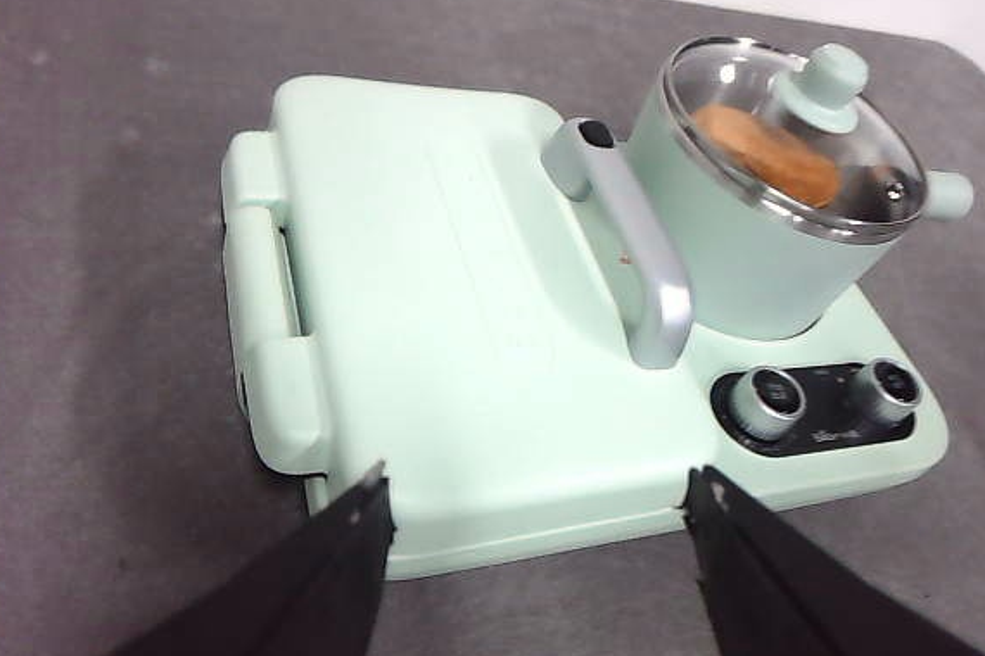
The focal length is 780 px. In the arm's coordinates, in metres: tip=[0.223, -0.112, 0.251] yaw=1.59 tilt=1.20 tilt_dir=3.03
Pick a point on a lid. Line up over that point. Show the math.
Lid: at (790, 125)
Where the gripper would land: below the image
Offset right in the image ≈ 0.155 m
Offset up in the image ≈ 0.293 m
Image right, in the arm's axes = (cos(yaw), sin(yaw)) = (cos(1.59), sin(1.59)) = (-0.019, 1.000)
Image up, in the arm's axes = (-sin(yaw), cos(yaw)) = (-1.000, -0.019)
Move = offset right × image right + offset up × image up = 0.155 × (-0.019, 1.000) + 0.293 × (-1.000, -0.019) = (-0.296, 0.149) m
Goal = tip + move = (0.223, -0.112) + (-0.296, 0.149) = (-0.073, 0.037) m
Length of the move = √((-0.296)² + 0.149²) = 0.331 m
Lined up before moving (within 0.02 m)? 0.331 ≥ 0.02, so no
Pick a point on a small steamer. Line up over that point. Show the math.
Small steamer: at (738, 246)
Where the gripper would land: below the image
Offset right in the image ≈ 0.135 m
Offset up in the image ≈ 0.235 m
Image right, in the arm's axes = (cos(yaw), sin(yaw)) = (cos(1.59), sin(1.59)) = (-0.019, 1.000)
Image up, in the arm's axes = (-sin(yaw), cos(yaw)) = (-1.000, -0.019)
Move = offset right × image right + offset up × image up = 0.135 × (-0.019, 1.000) + 0.235 × (-1.000, -0.019) = (-0.238, 0.131) m
Goal = tip + move = (0.223, -0.112) + (-0.238, 0.131) = (-0.015, 0.019) m
Length of the move = √((-0.238)² + 0.131²) = 0.272 m
Lined up before moving (within 0.02 m)? 0.272 ≥ 0.02, so no
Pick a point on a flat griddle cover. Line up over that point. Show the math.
Flat griddle cover: at (446, 289)
Where the gripper would land: below the image
Offset right in the image ≈ -0.003 m
Offset up in the image ≈ 0.185 m
Image right, in the arm's axes = (cos(yaw), sin(yaw)) = (cos(1.59), sin(1.59)) = (-0.019, 1.000)
Image up, in the arm's axes = (-sin(yaw), cos(yaw)) = (-1.000, -0.019)
Move = offset right × image right + offset up × image up = -0.003 × (-0.019, 1.000) + 0.185 × (-1.000, -0.019) = (-0.185, -0.007) m
Goal = tip + move = (0.223, -0.112) + (-0.185, -0.007) = (0.038, -0.119) m
Length of the move = √((-0.185)² + (-0.007)²) = 0.185 m
Lined up before moving (within 0.02 m)? 0.185 ≥ 0.02, so no
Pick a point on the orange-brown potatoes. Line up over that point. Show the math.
Orange-brown potatoes: at (764, 151)
Where the gripper would land: below the image
Offset right in the image ≈ 0.146 m
Offset up in the image ≈ 0.286 m
Image right, in the arm's axes = (cos(yaw), sin(yaw)) = (cos(1.59), sin(1.59)) = (-0.019, 1.000)
Image up, in the arm's axes = (-sin(yaw), cos(yaw)) = (-1.000, -0.019)
Move = offset right × image right + offset up × image up = 0.146 × (-0.019, 1.000) + 0.286 × (-1.000, -0.019) = (-0.289, 0.141) m
Goal = tip + move = (0.223, -0.112) + (-0.289, 0.141) = (-0.066, 0.029) m
Length of the move = √((-0.289)² + 0.141²) = 0.322 m
Lined up before moving (within 0.02 m)? 0.322 ≥ 0.02, so no
